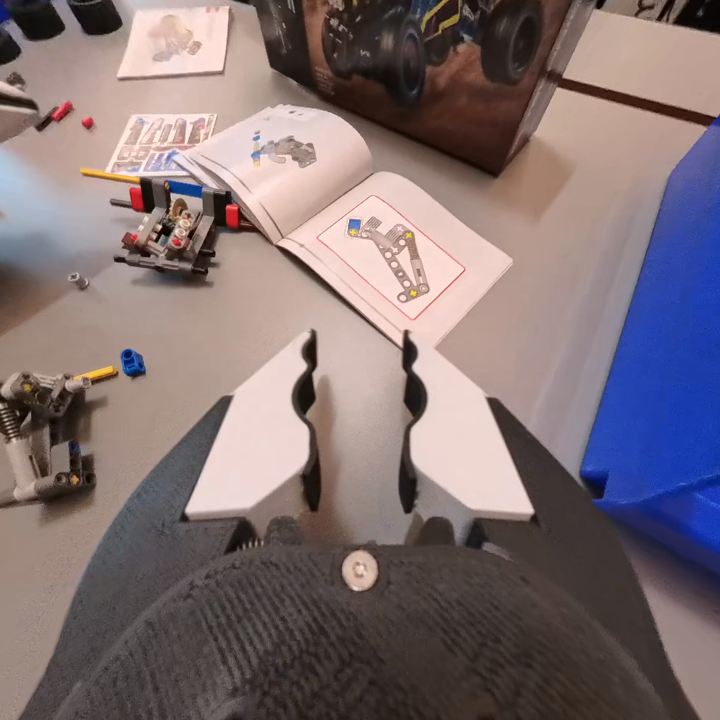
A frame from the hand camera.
Prompt: Which sits in front relative to the camera, the spot at (54, 209) or the spot at (420, 3)?
Response: The spot at (420, 3).

Prompt: Which sits in front relative to the camera, the spot at (671, 99) or the spot at (317, 385)?
Response: The spot at (317, 385).

Prompt: Guess how far the spot at (0, 418) is from the lens.
Response: 13.2 cm.

